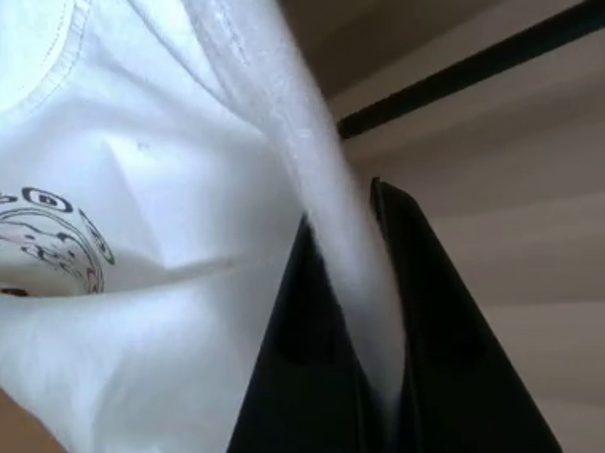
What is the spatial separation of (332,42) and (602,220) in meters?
0.44

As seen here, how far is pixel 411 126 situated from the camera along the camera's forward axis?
0.72 metres

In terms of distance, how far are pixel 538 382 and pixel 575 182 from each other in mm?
388

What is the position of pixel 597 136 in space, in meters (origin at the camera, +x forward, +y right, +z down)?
(0.526, 0.314, -0.096)

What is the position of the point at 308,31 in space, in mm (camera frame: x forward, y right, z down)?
(766, 9, -295)

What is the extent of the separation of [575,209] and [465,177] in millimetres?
151

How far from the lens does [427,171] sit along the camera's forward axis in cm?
73.8

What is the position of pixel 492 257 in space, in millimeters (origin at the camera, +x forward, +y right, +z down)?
(743, 281, 46)

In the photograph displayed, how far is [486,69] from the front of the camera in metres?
0.34

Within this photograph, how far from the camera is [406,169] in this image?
766 mm

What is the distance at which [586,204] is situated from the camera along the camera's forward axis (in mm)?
581

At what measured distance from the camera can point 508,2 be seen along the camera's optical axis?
52.3 centimetres

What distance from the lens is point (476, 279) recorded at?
2.591 feet

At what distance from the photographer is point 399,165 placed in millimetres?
771

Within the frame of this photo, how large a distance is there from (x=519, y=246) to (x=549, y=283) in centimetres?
6.5

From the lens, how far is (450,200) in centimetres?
73.9

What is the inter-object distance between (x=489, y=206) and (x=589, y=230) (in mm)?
135
